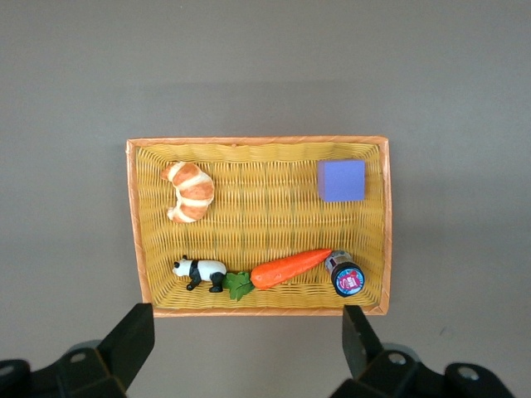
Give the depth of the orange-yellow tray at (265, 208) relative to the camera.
0.552 m
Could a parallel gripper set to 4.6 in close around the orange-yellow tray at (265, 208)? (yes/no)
no
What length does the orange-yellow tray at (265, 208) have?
0.397 m
